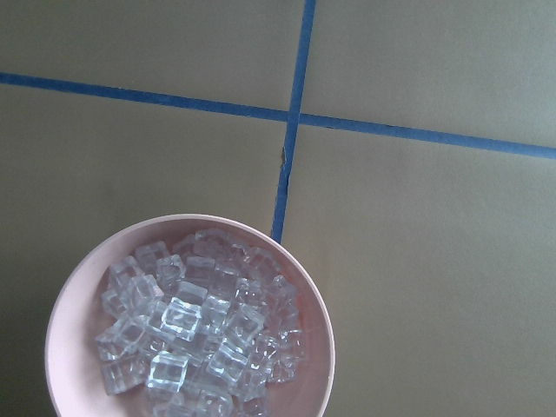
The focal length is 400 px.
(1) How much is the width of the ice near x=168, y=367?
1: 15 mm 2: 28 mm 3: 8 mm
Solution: 2
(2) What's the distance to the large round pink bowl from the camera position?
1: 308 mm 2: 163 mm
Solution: 1
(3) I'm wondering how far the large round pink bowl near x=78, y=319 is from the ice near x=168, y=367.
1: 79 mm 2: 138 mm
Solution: 1
